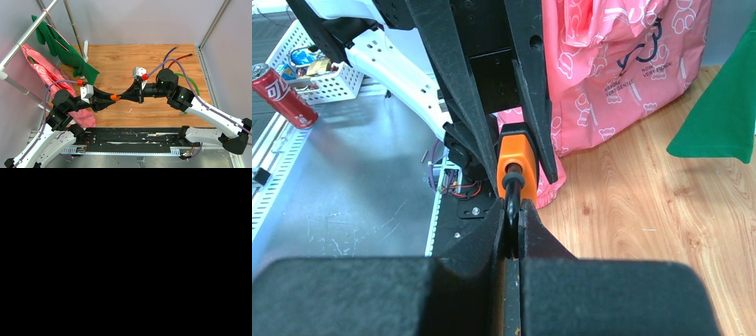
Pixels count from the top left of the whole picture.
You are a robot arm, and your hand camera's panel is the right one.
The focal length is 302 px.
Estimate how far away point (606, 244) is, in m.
0.480
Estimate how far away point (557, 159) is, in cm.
48.6
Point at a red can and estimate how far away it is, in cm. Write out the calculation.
Location: (272, 94)
Edge pixels: (271, 106), (289, 86)
Size in the image = sqrt((289 - 271)**2 + (106 - 86)**2) = 27 px
True size ~ 5.7 cm
Distance from the camera = focal length * true size / size in the image = 302 * 5.7 / 27 = 63.8 cm
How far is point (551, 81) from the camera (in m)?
0.394
